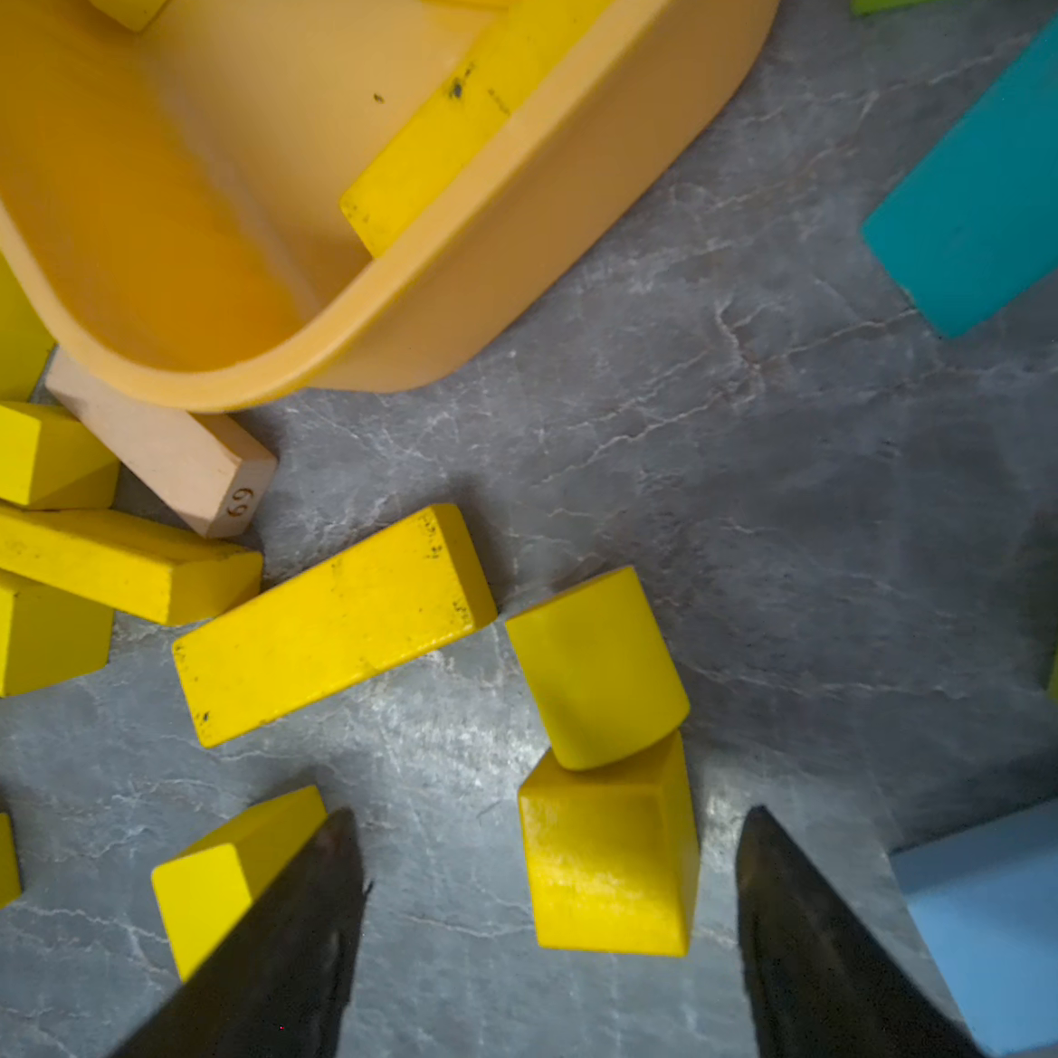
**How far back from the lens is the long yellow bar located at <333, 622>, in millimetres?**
151 millimetres.

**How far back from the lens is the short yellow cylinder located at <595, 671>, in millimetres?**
118 millimetres.

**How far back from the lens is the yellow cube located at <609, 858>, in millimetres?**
115 millimetres.

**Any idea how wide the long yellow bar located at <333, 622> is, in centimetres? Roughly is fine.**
3 centimetres.

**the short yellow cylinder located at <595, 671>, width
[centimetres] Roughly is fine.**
3 centimetres.

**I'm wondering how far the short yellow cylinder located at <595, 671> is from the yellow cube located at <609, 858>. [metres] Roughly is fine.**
0.03 metres.

